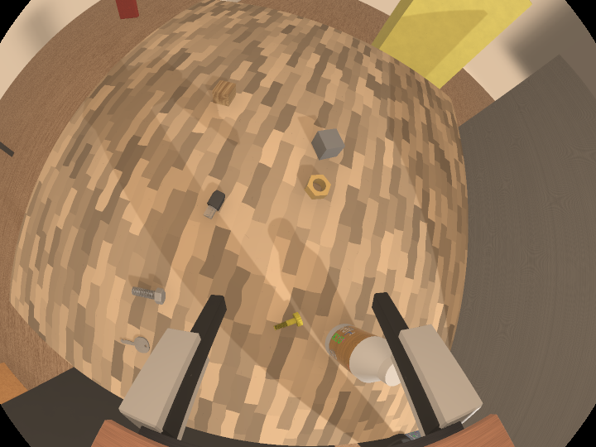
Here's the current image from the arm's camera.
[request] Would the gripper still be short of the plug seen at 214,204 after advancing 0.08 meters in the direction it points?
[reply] yes
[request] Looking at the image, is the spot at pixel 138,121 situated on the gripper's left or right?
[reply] left
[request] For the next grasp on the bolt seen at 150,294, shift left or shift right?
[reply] left
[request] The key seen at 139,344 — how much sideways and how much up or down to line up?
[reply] 0.218 meters to the left, 0.122 meters down
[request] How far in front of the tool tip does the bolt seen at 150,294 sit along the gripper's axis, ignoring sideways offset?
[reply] 0.061 meters
